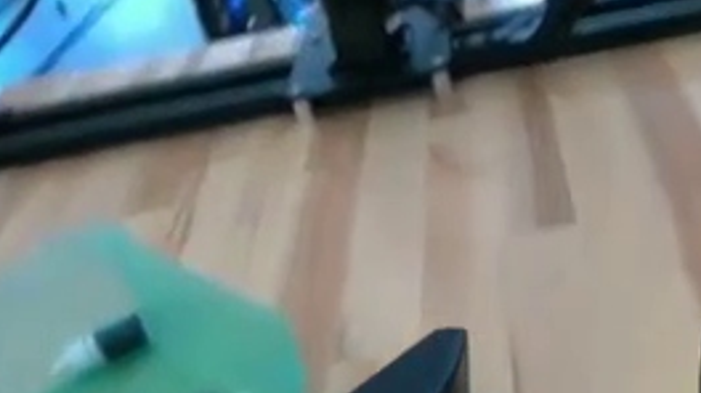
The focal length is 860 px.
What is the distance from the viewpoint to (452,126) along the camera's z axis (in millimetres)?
603

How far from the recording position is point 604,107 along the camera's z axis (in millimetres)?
566

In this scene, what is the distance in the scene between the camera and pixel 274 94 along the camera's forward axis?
68.8 cm

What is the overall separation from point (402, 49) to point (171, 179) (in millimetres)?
196

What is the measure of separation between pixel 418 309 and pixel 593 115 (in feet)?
0.668

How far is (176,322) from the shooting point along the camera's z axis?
1.490 feet

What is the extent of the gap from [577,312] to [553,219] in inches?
3.23

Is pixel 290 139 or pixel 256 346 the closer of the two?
pixel 256 346

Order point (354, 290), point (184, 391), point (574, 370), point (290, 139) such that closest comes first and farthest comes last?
point (574, 370), point (184, 391), point (354, 290), point (290, 139)

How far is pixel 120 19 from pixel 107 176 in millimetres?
3207

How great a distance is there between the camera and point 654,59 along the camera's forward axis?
1.988ft

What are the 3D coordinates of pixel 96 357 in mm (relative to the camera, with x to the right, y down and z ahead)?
(-130, 85, 480)

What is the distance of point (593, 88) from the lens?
592mm

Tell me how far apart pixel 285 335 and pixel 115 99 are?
458 mm

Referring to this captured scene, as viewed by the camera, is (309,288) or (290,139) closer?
(309,288)

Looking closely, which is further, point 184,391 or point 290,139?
point 290,139

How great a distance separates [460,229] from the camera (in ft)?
1.628

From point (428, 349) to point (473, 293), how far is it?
35.2 cm

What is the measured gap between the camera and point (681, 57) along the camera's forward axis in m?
0.595

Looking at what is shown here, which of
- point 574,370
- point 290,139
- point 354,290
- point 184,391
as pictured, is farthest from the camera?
point 290,139

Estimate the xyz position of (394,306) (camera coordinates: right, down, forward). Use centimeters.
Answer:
(2.4, 5.8, 45.5)

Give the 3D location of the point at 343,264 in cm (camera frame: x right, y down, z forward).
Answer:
(-0.2, 3.9, 49.9)

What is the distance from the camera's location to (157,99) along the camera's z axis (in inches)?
29.82
